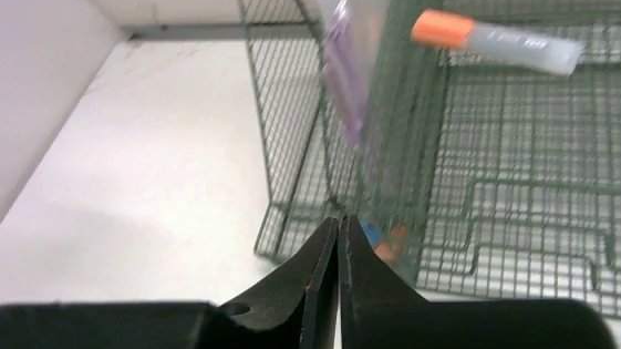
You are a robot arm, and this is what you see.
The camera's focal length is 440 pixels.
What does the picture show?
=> A dark gripper points toward a green wire basket on a white surface, with a few items in the basket.
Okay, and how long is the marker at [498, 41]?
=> 0.114 metres.
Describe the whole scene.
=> A green wire mesh basket stands on a white surface, with a pale wall at the left. In or against the basket are a translucent tube-like item with an orange end, something purple and see-through, and small blue and orange items near a lower corner. Black gripper fingers reach in from the bottom edge.
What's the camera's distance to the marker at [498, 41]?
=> 0.293 metres.
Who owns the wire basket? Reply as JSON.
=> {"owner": null, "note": "can't tell from the photo"}
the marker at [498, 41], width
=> 0.025 metres.
